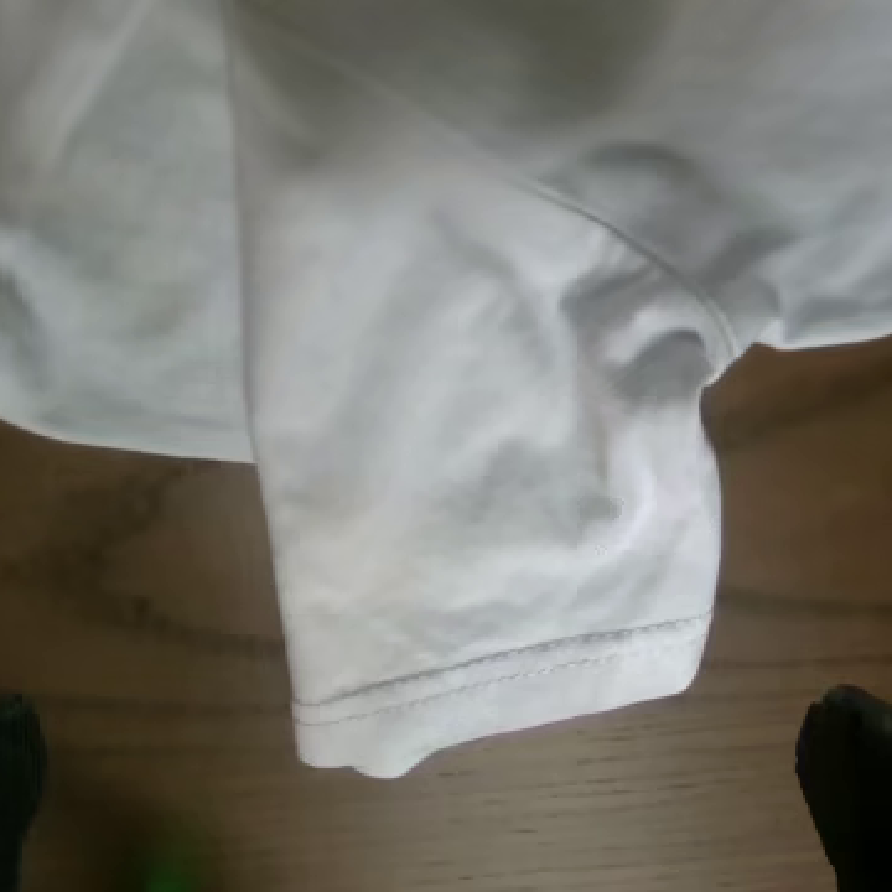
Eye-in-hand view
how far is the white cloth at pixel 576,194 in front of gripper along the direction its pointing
7.8cm.

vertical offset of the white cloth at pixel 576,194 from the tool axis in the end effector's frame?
5.0cm up.

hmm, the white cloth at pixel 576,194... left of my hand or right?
Right.

